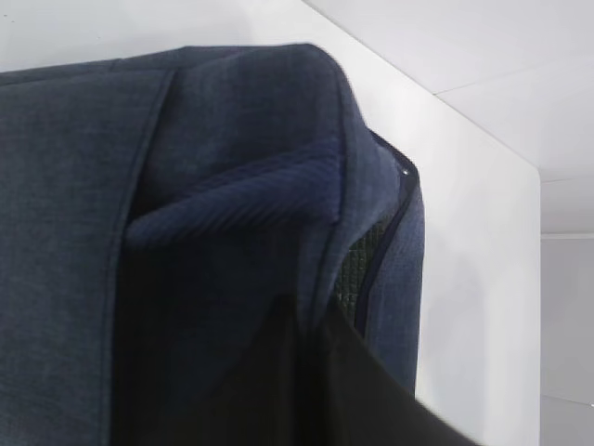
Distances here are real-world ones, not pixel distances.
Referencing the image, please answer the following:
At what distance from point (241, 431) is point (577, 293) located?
4.239ft

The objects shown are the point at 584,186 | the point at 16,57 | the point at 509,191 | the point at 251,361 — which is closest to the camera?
the point at 251,361

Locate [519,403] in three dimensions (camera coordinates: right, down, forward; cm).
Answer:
(32.1, 28.3, 66.6)

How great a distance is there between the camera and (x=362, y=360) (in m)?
0.09

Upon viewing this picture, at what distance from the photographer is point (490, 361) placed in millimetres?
613

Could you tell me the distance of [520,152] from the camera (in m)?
0.71

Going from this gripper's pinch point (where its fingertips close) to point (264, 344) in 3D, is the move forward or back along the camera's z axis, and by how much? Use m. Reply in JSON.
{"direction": "back", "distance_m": 0.030}

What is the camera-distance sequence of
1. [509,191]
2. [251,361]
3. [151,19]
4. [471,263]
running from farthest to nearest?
[509,191] > [471,263] > [151,19] > [251,361]

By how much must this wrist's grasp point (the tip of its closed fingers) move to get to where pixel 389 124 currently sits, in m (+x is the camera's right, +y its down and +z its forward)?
(0.098, -0.121, 0.374)

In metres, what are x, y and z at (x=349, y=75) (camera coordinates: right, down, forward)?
(0.052, -0.131, 0.455)

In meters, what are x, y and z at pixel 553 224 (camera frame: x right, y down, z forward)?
(0.616, 0.040, 1.106)

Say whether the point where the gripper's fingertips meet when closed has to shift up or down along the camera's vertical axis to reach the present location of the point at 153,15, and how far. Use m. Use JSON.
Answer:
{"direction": "up", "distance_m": 0.163}

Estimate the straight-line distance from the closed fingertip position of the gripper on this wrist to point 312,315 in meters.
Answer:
0.02

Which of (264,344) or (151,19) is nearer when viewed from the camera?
(264,344)

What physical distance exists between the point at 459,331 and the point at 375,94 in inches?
12.11

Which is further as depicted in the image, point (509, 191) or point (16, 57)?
point (509, 191)

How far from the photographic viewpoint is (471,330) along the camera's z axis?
58.4 centimetres

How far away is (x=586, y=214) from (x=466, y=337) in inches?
23.79

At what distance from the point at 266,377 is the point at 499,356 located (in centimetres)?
64.6

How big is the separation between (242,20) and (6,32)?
6.74 inches

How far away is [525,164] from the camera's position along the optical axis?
2.413ft

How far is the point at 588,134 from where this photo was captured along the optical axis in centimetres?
61.7

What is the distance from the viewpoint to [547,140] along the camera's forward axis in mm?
652

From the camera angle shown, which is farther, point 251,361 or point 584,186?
point 584,186

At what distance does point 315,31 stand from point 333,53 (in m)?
0.03

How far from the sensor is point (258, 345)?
3.56 inches

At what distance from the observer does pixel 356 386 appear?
0.252 ft
